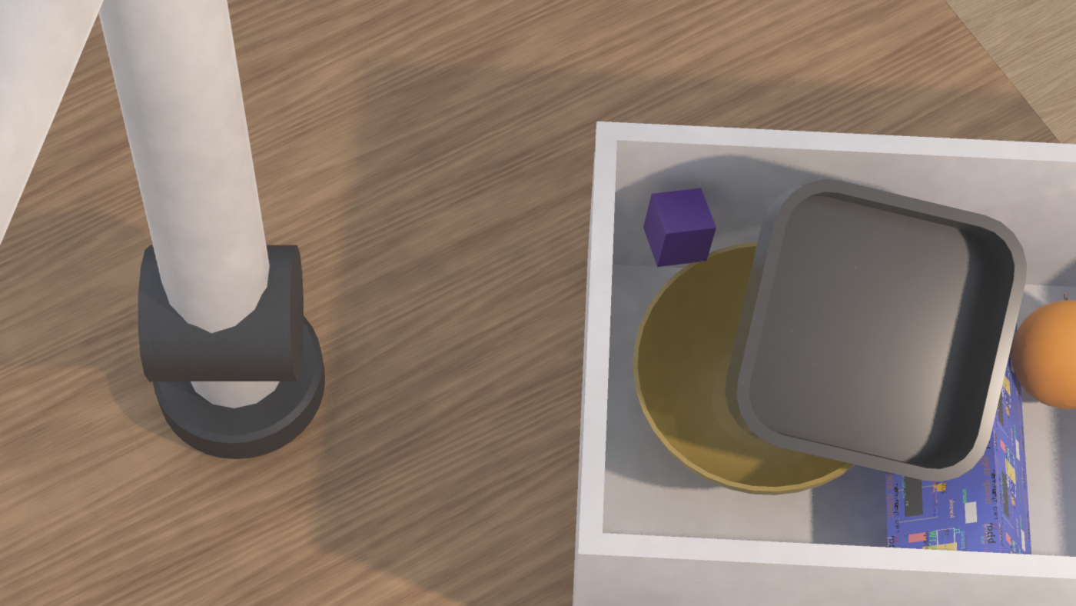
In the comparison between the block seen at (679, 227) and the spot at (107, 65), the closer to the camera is the block seen at (679, 227).
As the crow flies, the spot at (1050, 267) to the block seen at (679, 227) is 0.3 metres.
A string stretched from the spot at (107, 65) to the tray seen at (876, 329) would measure 0.6 metres.
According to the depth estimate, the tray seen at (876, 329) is 1.3 metres from the camera.
